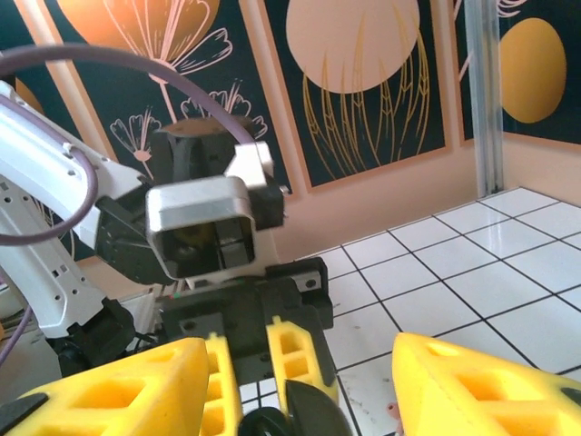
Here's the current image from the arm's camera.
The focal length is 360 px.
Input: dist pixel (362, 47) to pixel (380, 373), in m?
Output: 0.579 m or so.
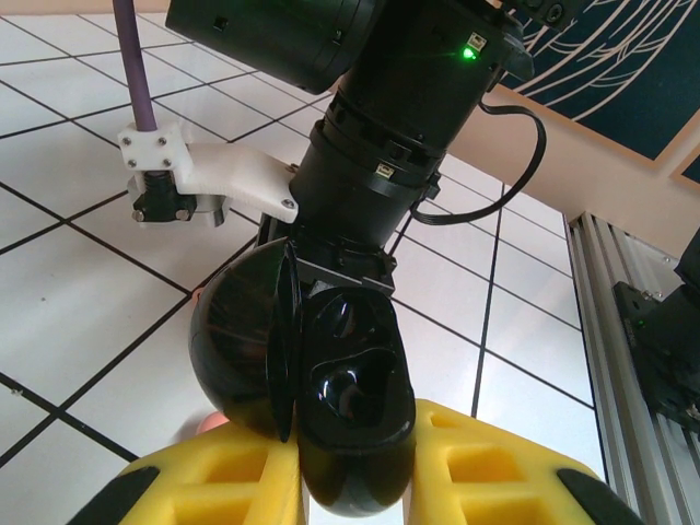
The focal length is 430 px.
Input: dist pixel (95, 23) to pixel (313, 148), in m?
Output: 0.537 m or so.
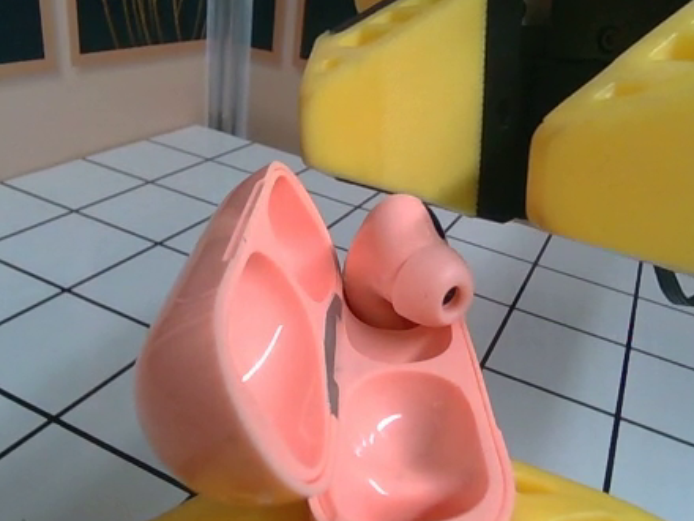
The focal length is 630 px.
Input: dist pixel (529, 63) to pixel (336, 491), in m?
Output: 0.134 m or so.
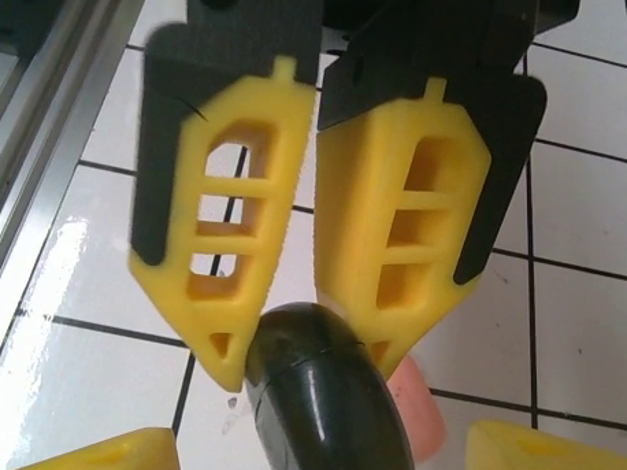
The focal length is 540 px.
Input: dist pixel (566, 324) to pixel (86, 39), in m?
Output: 0.376 m or so.
